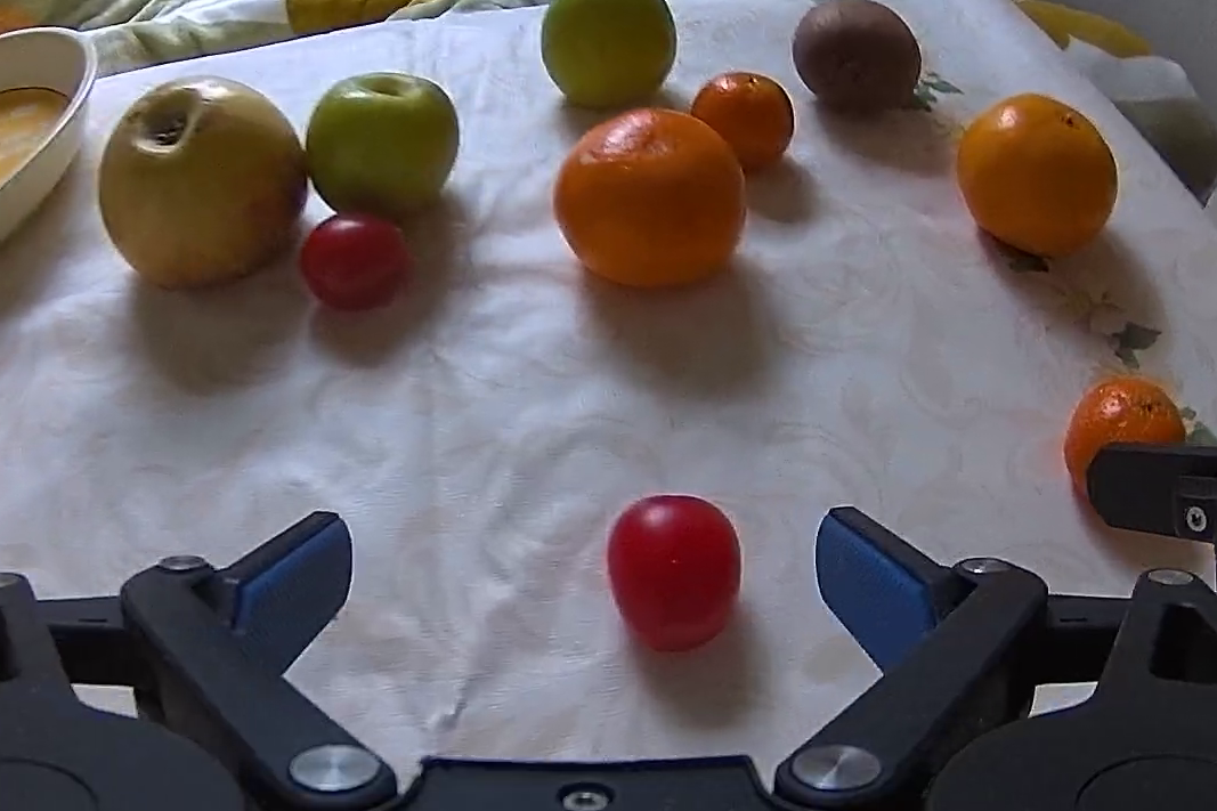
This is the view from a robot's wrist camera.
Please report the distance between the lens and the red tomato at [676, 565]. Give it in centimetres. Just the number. 16.9
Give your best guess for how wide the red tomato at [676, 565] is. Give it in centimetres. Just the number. 2.8
